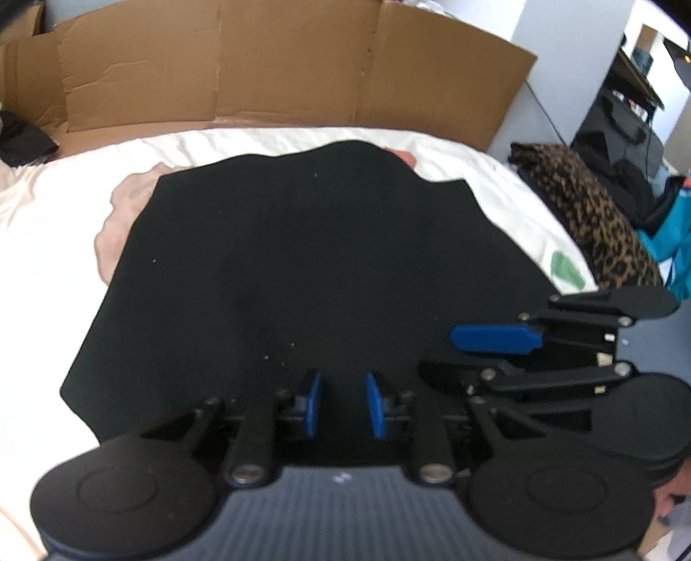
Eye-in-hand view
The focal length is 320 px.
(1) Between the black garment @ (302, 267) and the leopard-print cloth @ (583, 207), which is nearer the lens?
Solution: black garment
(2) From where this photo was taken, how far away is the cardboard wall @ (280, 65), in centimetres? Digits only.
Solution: 35.7
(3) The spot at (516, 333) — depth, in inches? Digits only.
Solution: 6.1
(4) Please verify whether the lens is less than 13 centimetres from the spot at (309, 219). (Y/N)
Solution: N
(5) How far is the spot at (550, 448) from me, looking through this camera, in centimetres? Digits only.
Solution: 5.8
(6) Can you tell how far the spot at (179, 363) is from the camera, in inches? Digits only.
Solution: 6.0
